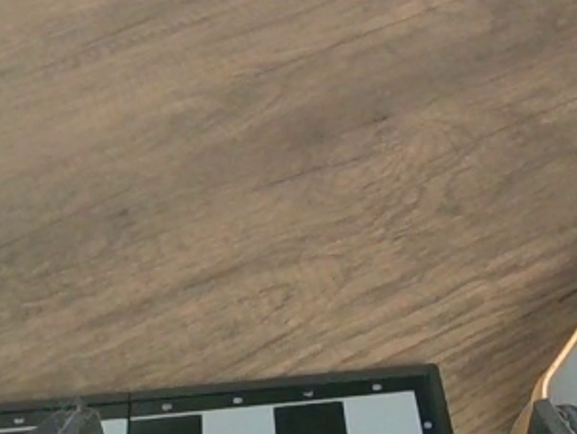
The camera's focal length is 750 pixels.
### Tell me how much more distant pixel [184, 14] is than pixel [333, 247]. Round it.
5 in

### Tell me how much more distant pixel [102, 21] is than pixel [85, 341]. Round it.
6 in

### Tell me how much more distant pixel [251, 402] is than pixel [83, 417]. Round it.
10 in

